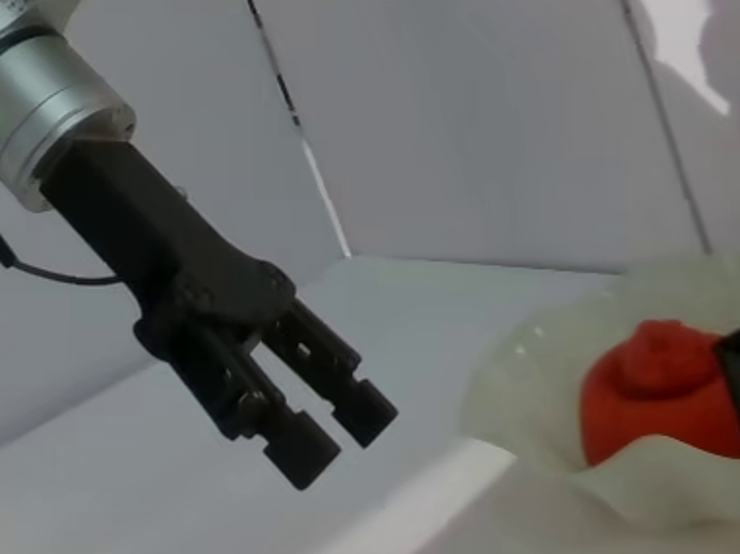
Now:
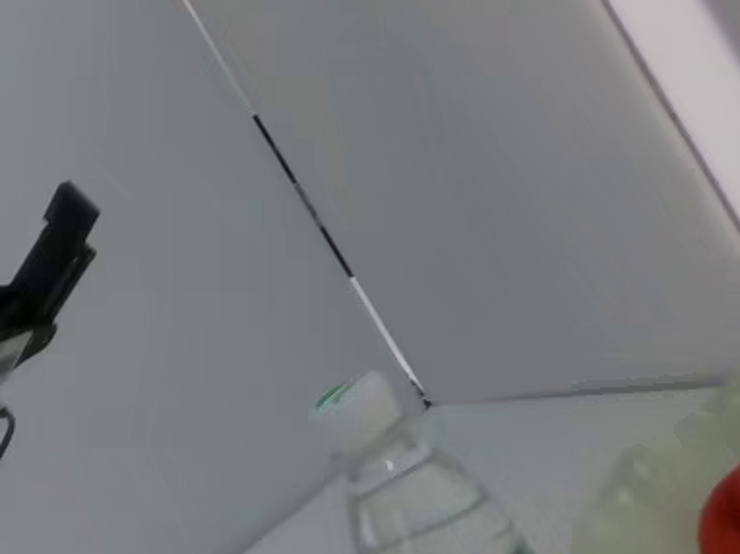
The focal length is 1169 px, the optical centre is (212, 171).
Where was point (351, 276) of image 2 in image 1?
[298, 126]
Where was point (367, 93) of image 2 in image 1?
out of view
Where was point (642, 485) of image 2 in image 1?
[538, 345]
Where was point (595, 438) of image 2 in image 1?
[499, 303]
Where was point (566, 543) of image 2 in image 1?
[458, 388]
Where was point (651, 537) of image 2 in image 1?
[538, 390]
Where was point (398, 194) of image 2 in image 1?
[358, 53]
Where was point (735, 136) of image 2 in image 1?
[686, 47]
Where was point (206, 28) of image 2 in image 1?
out of view
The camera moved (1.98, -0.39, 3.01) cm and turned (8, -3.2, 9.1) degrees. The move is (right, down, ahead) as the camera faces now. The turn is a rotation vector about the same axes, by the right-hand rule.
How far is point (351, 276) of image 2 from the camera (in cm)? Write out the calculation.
Match in image 1: (298, 126)
Lens distortion: small
Corrected for the turn = (298, 126) rotated by (-8, 3.2, -9.1) degrees = (369, 271)
Disparity in x = 369 - 351 = 18 px
Pixels from centre = 369 - 212 = 157 px
Depth = (focal length · move right - pixels from centre · move ahead) / disparity = (1169 · 1.98 - 157 · 3.01) / 18 = (2314.62 - 472.57) / 18 = 1842.05 / 18 = 102.3 cm
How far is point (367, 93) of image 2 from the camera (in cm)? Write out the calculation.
Match in image 1: out of view, so can't triangulate
Depth by eye ≈ 87.8 cm
